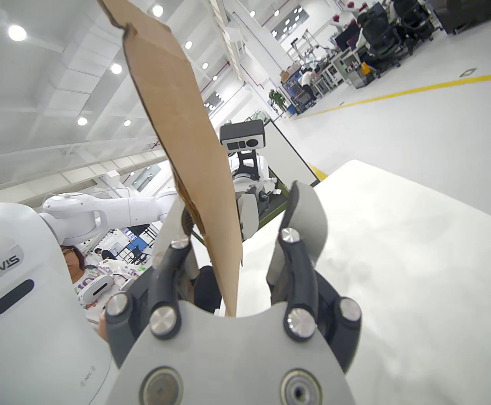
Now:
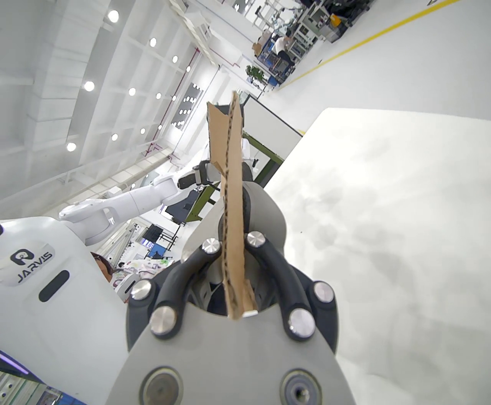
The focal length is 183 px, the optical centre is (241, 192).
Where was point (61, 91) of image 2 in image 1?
[88, 67]
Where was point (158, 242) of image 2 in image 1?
[141, 236]
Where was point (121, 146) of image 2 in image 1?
[130, 133]
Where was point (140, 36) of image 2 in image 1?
[178, 36]
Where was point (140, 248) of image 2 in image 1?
[121, 237]
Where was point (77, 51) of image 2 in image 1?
[113, 34]
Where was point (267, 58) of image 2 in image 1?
[291, 87]
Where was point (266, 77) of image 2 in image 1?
[286, 104]
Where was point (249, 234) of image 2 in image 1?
moved
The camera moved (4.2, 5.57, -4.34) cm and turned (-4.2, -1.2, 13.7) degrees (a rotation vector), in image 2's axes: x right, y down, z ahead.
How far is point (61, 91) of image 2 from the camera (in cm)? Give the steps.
Match in image 1: (88, 67)
Lens distortion: too large to triangulate
Depth ≈ 367.1 cm
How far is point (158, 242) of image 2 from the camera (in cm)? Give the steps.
Match in image 1: (141, 236)
Lens distortion: small
Without the rotation = (141, 236) rotated by (4.2, 1.2, -13.7) degrees = (159, 243)
Disparity in x = 159 - 158 = 1 px, too small to triangulate
Depth ≈ 557.3 cm
